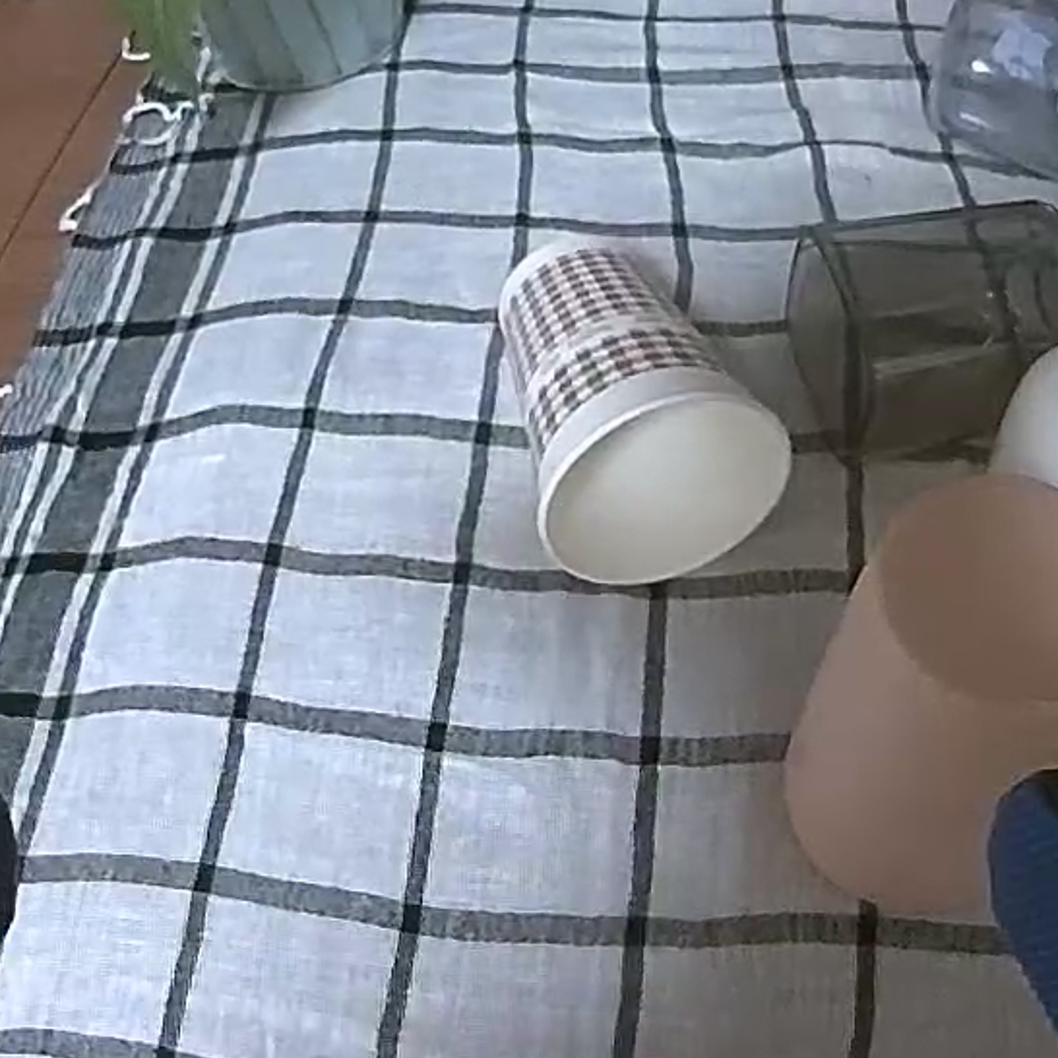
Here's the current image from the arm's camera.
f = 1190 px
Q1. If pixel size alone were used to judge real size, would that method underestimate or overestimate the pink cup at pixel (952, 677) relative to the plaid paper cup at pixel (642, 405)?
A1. Overestimate.

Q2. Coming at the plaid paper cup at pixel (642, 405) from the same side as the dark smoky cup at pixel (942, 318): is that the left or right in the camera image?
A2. Right.

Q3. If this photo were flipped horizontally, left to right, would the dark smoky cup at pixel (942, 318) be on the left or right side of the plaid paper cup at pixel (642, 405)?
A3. Left.

